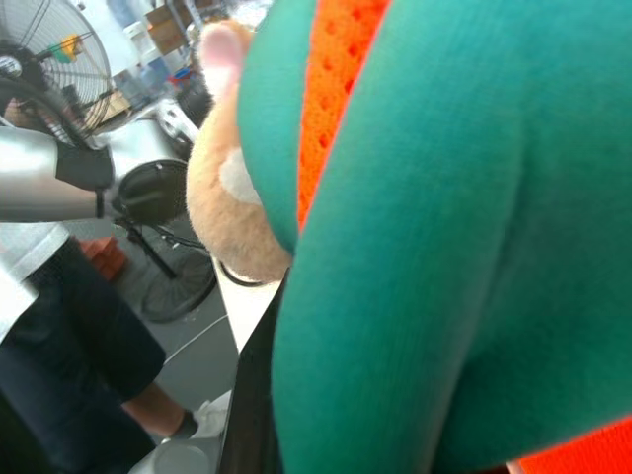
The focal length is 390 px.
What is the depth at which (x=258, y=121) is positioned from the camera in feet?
0.25

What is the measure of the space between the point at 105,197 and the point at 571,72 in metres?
0.31

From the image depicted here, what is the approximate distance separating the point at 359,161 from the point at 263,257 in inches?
2.06

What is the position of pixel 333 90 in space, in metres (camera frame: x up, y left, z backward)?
(0.024, -0.004, -0.063)

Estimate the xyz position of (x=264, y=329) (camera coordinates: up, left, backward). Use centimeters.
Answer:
(-1.7, 0.9, -7.1)

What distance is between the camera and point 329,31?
0.203 ft

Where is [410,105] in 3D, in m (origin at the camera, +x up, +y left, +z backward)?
(0.017, -0.013, -0.049)

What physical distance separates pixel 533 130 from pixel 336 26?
3.4 centimetres

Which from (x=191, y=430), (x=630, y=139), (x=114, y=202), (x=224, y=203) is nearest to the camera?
(x=630, y=139)

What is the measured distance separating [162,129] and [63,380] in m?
0.54

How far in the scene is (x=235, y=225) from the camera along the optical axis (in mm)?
95

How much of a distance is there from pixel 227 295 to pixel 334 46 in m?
0.32

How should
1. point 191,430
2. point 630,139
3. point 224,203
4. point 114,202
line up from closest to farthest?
point 630,139
point 224,203
point 114,202
point 191,430

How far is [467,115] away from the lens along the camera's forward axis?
0.155 feet

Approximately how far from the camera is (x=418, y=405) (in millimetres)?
51

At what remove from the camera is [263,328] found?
0.07 metres

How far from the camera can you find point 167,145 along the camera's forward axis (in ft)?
0.94

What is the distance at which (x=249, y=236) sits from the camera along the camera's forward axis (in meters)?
0.10

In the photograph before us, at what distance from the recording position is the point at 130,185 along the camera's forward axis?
28.9cm

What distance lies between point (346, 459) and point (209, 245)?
0.07m

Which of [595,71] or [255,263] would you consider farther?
[255,263]

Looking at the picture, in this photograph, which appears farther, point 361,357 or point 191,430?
point 191,430

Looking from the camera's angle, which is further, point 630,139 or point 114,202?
point 114,202
